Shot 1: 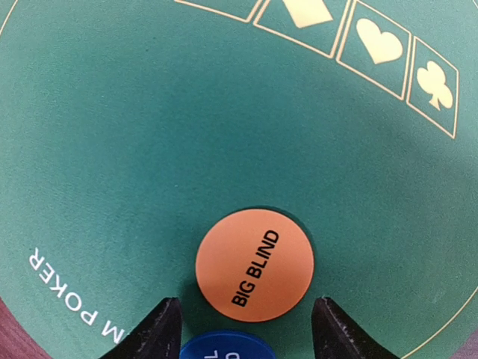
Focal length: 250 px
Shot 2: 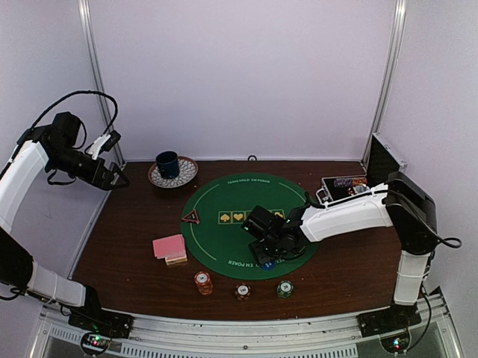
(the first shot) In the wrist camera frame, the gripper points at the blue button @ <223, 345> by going down.
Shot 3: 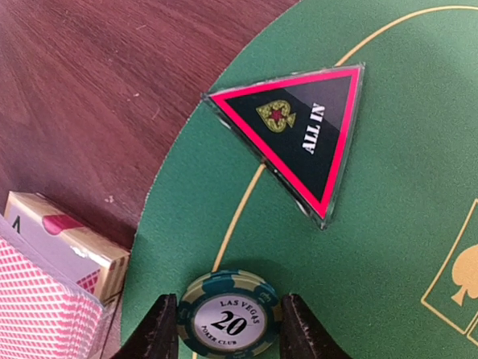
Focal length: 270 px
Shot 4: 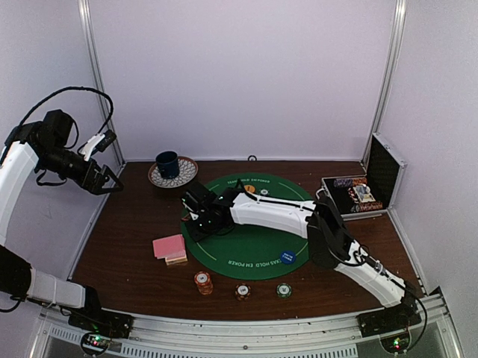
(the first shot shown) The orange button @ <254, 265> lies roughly 0.8 inches from the fingertips.
